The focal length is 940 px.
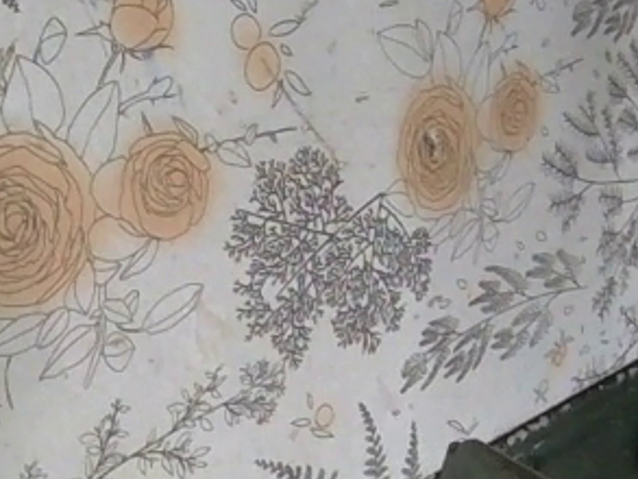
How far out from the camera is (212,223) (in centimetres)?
23.8

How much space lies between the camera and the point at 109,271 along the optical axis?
0.711 ft

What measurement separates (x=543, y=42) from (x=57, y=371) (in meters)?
0.21

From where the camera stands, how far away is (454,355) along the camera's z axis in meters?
0.32

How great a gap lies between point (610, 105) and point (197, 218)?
20.1 centimetres

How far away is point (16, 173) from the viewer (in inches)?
7.77

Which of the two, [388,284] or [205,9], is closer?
[205,9]

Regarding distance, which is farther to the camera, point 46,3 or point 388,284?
point 388,284

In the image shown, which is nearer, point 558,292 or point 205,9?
point 205,9

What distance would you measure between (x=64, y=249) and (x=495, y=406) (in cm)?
18.7

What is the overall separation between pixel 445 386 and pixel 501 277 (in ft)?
0.15

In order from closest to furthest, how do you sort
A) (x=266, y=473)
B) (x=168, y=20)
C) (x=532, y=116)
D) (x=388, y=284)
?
(x=168, y=20) → (x=266, y=473) → (x=388, y=284) → (x=532, y=116)

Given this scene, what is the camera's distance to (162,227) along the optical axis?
0.23m

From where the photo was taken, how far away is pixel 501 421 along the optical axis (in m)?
0.34

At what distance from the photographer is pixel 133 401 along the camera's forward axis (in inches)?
8.85

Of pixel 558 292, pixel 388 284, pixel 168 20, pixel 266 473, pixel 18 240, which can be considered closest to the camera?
pixel 18 240

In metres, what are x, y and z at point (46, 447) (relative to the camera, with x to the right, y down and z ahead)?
(-0.063, 0.048, 0.208)

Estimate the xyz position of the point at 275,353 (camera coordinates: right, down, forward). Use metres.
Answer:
(-0.013, 0.032, 0.258)

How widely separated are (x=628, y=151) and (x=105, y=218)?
0.799 ft

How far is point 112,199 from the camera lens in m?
0.22

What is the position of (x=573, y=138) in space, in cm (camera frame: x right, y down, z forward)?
(9.0, -3.5, 35.8)

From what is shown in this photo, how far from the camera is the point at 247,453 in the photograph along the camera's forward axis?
25.4cm

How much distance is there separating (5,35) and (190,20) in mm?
50
